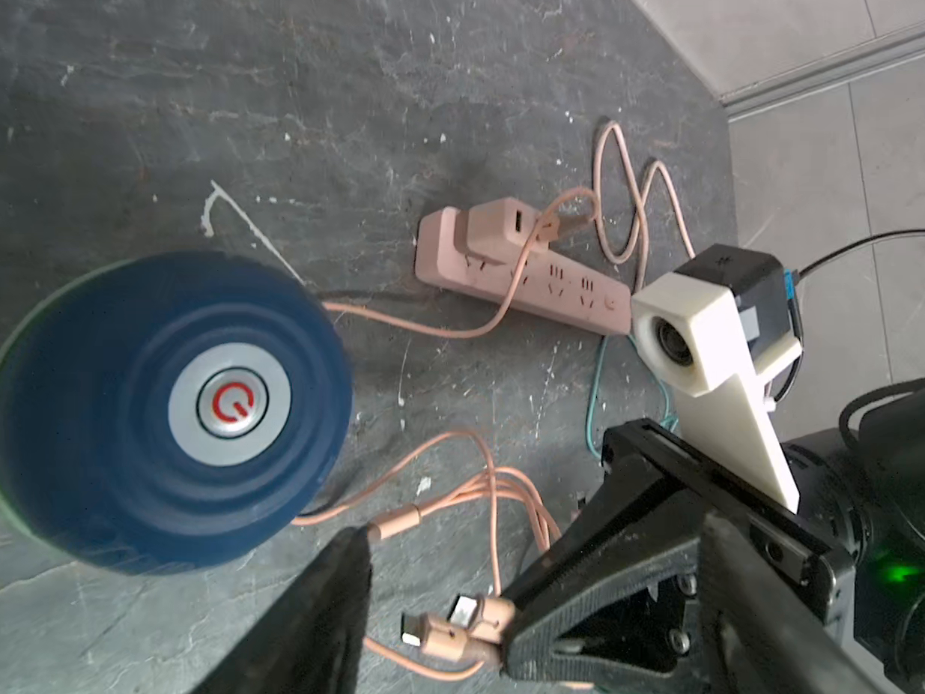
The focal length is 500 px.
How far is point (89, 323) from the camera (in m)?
0.118
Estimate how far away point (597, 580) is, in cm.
15.8
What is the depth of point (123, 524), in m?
0.116
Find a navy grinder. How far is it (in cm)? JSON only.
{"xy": [165, 403], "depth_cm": 12.3}
